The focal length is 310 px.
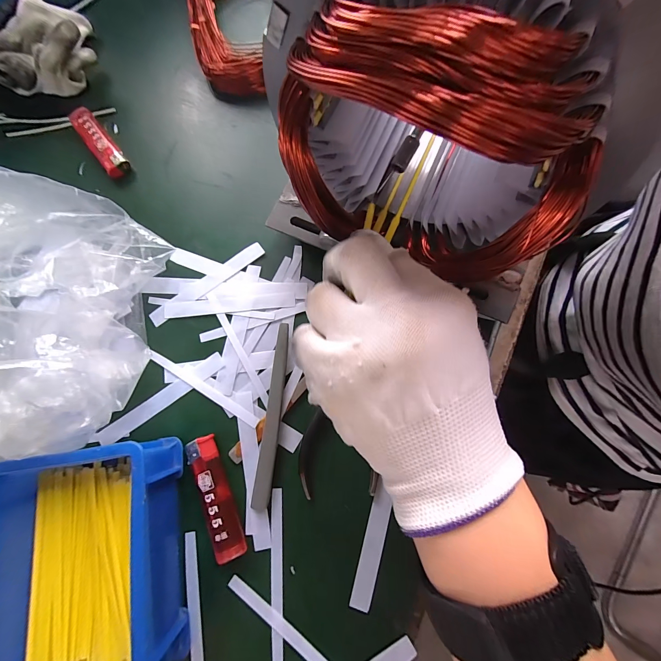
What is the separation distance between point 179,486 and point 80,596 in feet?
0.25

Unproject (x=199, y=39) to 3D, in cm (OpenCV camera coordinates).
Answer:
(-13.2, -29.3, 30.9)

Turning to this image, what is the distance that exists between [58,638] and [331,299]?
0.26m

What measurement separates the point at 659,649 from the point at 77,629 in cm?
139.6

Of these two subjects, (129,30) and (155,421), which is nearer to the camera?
(155,421)

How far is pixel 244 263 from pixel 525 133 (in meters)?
0.22

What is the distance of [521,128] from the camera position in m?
0.09

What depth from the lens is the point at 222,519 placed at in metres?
0.21

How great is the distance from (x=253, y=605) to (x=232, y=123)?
405 millimetres

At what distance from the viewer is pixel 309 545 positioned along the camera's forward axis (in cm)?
21.6

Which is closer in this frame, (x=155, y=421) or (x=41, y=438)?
(x=41, y=438)

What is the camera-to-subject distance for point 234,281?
0.26 m

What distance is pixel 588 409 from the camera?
0.32 meters

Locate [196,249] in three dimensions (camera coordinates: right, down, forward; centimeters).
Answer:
(-11.8, -7.2, 27.1)

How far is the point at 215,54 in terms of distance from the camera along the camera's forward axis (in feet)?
0.97

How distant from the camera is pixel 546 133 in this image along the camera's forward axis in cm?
9.0

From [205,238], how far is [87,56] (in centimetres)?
22.7

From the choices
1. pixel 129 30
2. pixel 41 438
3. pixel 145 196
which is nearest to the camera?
pixel 41 438

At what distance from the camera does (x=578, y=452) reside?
357 millimetres

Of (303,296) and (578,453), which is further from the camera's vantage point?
(578,453)

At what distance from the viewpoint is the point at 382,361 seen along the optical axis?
0.12 meters

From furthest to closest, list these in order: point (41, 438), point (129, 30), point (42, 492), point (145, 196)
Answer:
point (129, 30)
point (145, 196)
point (42, 492)
point (41, 438)

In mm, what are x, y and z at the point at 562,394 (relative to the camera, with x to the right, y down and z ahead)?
(253, 70, 335)
